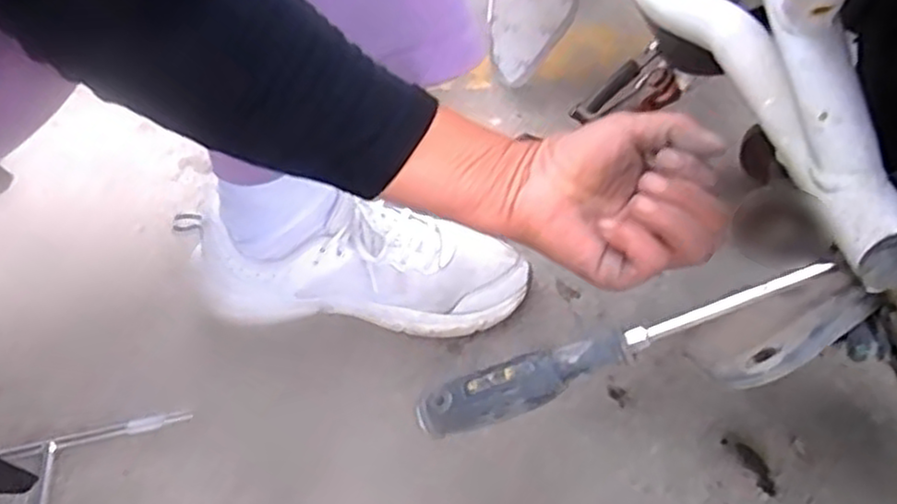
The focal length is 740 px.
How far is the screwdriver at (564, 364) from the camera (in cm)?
35.4
